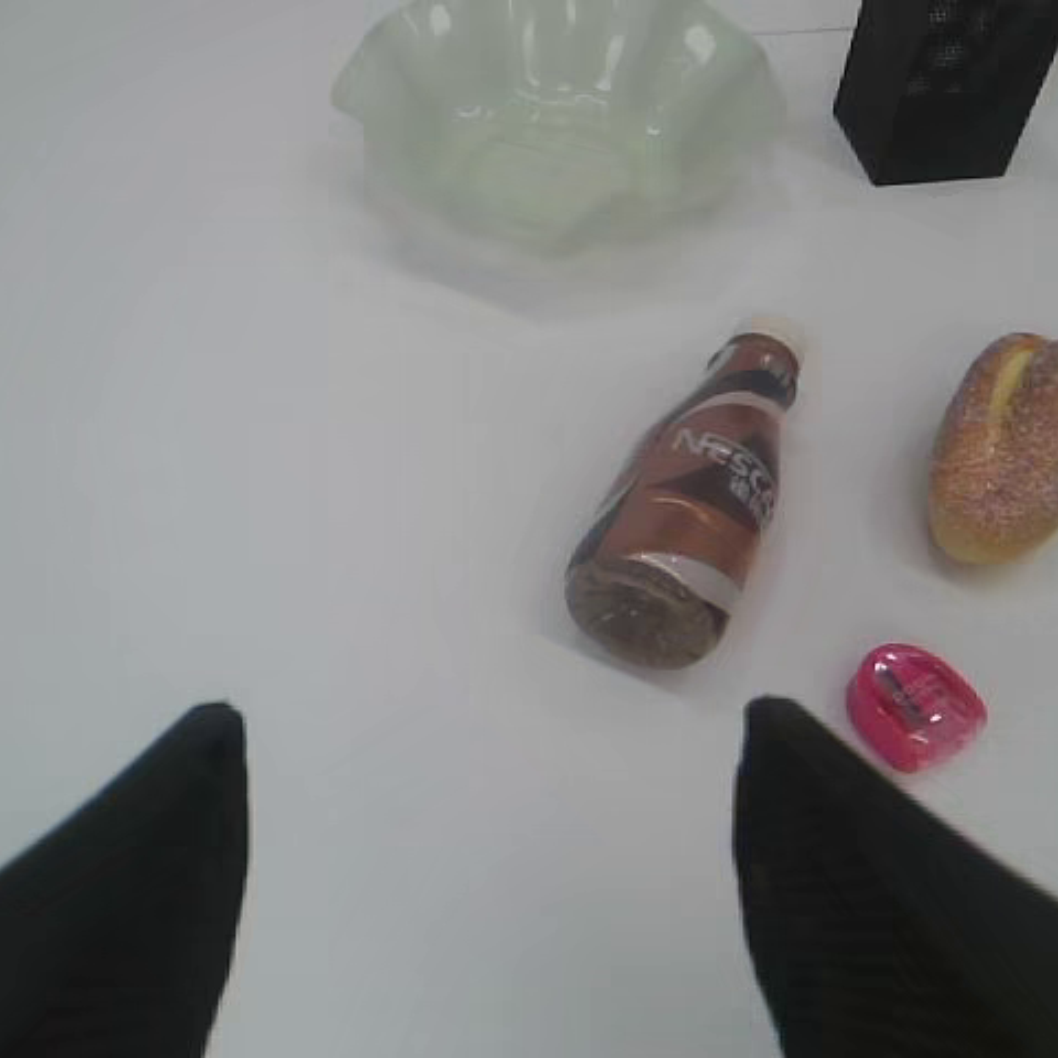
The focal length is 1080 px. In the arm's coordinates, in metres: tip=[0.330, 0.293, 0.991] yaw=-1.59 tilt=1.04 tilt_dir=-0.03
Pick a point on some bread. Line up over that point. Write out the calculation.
Bread: at (1045, 413)
Going straight down, the gripper lands: below the image
Error right in the image ~ 0.204 m
Error up in the image ~ 0.216 m
Image right, in the arm's axes = (cos(yaw), sin(yaw)) = (cos(-1.59), sin(-1.59)) = (-0.019, -1.000)
Image up, in the arm's axes = (-sin(yaw), cos(yaw)) = (1.000, -0.019)
Move = error right * image right + error up * image up = 0.204 * (-0.019, -1.000) + 0.216 * (1.000, -0.019) = (0.212, -0.208) m
Goal = tip + move = (0.330, 0.293) + (0.212, -0.208) = (0.542, 0.085) m
Length of the move = sqrt(0.212**2 + (-0.208)**2) = 0.297 m
Lined up to begin with (within 0.02 m)? 0.297 >= 0.02, so no
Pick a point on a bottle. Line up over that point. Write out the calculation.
Bottle: at (657, 571)
Going straight down, the gripper lands: below the image
Error right in the image ~ 0.061 m
Error up in the image ~ 0.148 m
Image right, in the arm's axes = (cos(yaw), sin(yaw)) = (cos(-1.59), sin(-1.59)) = (-0.019, -1.000)
Image up, in the arm's axes = (-sin(yaw), cos(yaw)) = (1.000, -0.019)
Move = error right * image right + error up * image up = 0.061 * (-0.019, -1.000) + 0.148 * (1.000, -0.019) = (0.147, -0.064) m
Goal = tip + move = (0.330, 0.293) + (0.147, -0.064) = (0.477, 0.229) m
Length of the move = sqrt(0.147**2 + (-0.064)**2) = 0.160 m
Lined up to begin with (within 0.02 m)? 0.160 >= 0.02, so no
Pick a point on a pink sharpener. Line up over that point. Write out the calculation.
Pink sharpener: at (913, 706)
Going straight down, the gripper lands: below the image
Error right in the image ~ 0.151 m
Error up in the image ~ 0.123 m
Image right, in the arm's axes = (cos(yaw), sin(yaw)) = (cos(-1.59), sin(-1.59)) = (-0.019, -1.000)
Image up, in the arm's axes = (-sin(yaw), cos(yaw)) = (1.000, -0.019)
Move = error right * image right + error up * image up = 0.151 * (-0.019, -1.000) + 0.123 * (1.000, -0.019) = (0.120, -0.153) m
Goal = tip + move = (0.330, 0.293) + (0.120, -0.153) = (0.450, 0.140) m
Length of the move = sqrt(0.120**2 + (-0.153)**2) = 0.194 m
Lined up to begin with (within 0.02 m)? 0.194 >= 0.02, so no
